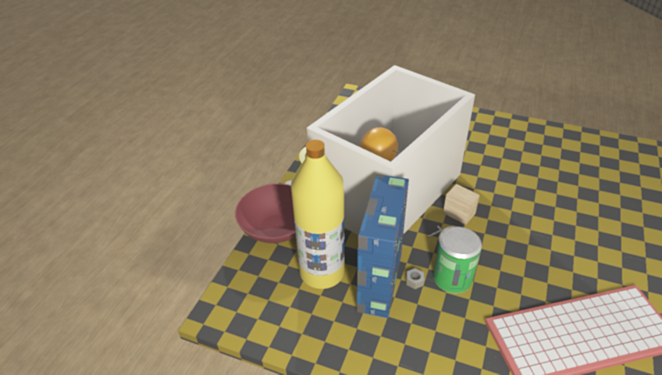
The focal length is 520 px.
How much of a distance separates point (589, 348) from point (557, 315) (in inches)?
2.90

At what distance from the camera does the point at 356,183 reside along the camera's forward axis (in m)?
1.002

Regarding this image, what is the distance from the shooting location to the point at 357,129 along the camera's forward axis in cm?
113.5

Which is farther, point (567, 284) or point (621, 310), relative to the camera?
point (567, 284)

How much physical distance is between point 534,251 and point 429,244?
20.8 centimetres

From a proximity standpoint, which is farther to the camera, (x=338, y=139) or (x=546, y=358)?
(x=338, y=139)

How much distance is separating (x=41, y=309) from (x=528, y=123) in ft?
6.044

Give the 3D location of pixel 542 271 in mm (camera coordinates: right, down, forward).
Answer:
(412, 163, 1013)

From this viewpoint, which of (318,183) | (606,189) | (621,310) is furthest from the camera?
(606,189)

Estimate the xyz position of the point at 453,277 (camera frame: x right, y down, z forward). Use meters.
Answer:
(0.222, 0.164, 0.946)

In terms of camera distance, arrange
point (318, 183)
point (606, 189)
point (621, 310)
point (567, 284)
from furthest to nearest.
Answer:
point (606, 189)
point (567, 284)
point (621, 310)
point (318, 183)

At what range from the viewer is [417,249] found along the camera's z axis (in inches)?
41.78

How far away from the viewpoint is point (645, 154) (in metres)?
1.267

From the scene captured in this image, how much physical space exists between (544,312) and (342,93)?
2.732 feet

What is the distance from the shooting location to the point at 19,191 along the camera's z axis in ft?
8.147

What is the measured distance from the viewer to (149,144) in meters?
2.731

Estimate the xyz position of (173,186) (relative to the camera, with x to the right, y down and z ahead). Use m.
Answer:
(-0.749, -0.006, 2.482)

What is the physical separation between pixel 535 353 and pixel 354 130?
558 mm

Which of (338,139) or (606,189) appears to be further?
(606,189)

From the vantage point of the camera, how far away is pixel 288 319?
947mm

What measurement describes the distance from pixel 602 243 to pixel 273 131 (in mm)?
1971

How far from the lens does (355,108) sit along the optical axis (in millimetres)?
1094

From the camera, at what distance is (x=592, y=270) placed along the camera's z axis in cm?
101.1
